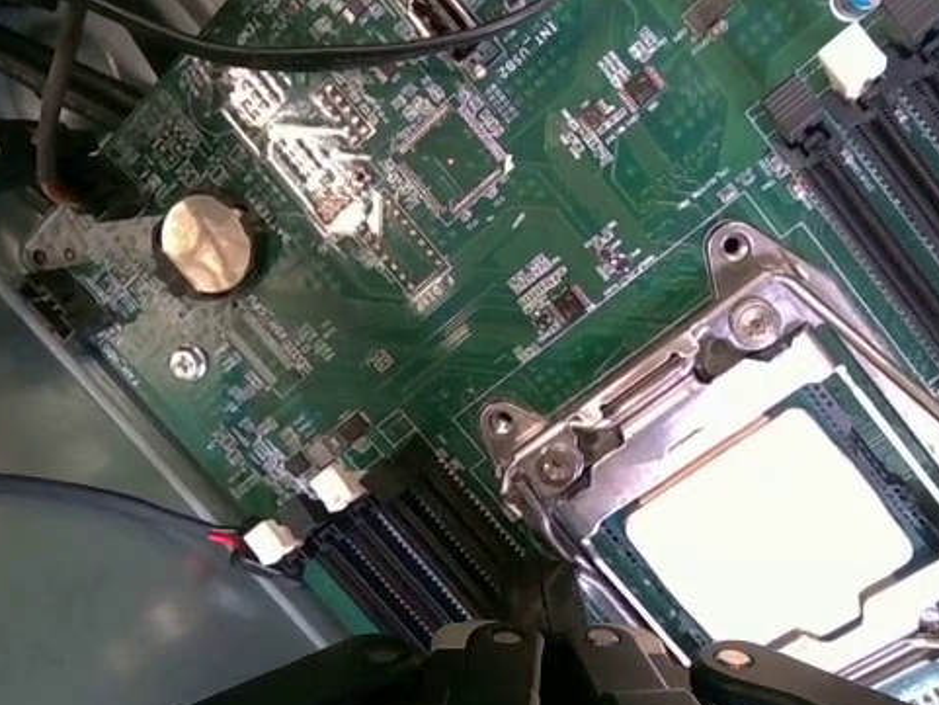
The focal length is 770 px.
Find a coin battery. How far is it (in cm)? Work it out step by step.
Pixel: (207, 245)
Edge pixels: (178, 200), (245, 284)
Size in the image = √((245 − 178)² + (284 − 200)²) = 107 px
Actual size ≈ 2.1 cm
Distance from the camera = focal length × actual size ÷ size in the image = 770 × 2.1 ÷ 107 = 15.1 cm
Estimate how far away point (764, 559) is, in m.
0.149
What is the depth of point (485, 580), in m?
0.168
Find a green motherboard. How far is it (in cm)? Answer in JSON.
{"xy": [498, 200], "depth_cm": 14.7}
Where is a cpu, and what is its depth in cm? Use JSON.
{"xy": [789, 516], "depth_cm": 14.5}
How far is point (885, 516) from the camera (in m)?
0.143
